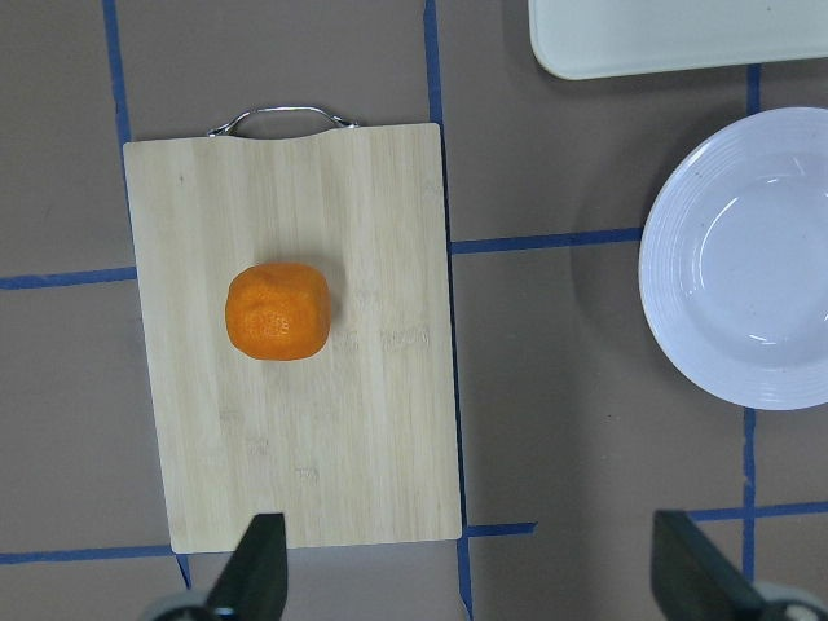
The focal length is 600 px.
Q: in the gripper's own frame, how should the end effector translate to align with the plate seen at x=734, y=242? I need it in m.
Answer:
right 0.232 metres, then up 0.079 metres
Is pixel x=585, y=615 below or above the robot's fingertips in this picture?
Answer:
below
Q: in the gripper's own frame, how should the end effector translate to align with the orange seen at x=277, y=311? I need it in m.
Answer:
left 0.108 metres, then up 0.032 metres
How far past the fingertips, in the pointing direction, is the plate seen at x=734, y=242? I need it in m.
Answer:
0.311 metres
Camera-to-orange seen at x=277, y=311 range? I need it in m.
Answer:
0.408 metres
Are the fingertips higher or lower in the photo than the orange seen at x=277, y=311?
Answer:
lower
